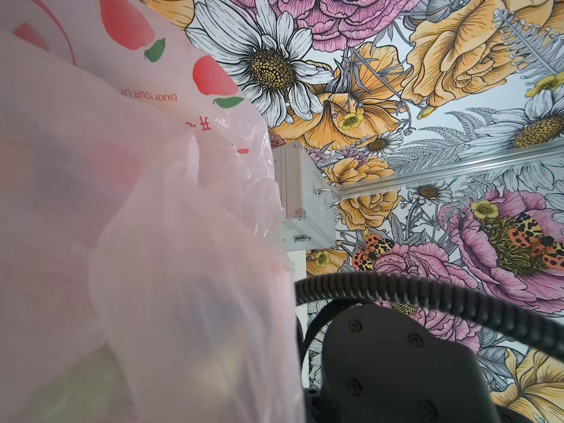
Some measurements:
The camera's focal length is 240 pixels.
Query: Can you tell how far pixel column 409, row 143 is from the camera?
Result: 736 millimeters.
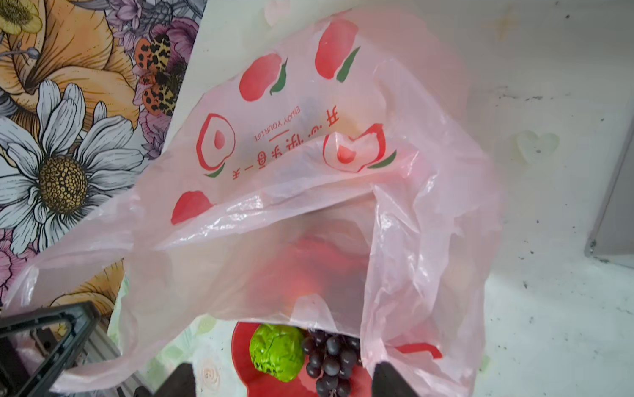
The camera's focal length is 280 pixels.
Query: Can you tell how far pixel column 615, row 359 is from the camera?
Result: 273 millimeters.
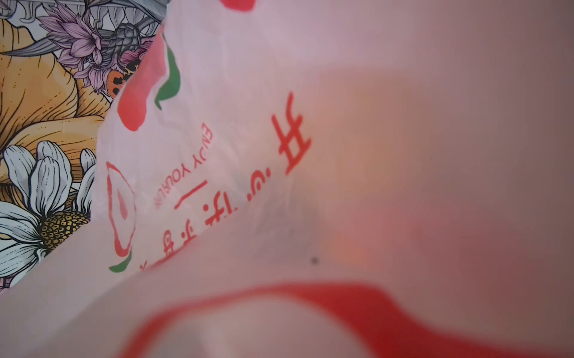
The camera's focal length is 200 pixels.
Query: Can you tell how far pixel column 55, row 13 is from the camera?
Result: 314 millimeters.
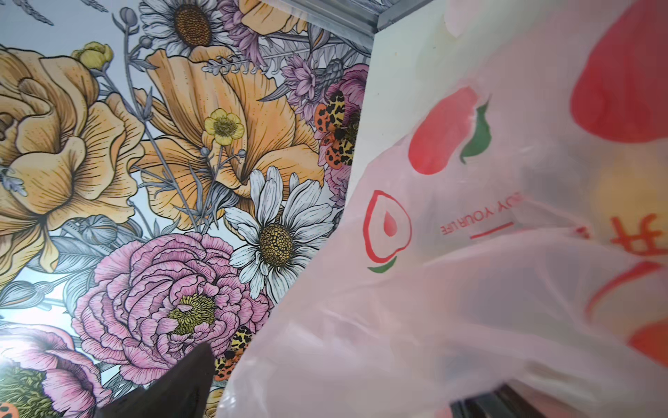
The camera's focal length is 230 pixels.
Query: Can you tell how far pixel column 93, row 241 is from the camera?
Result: 403 millimeters.
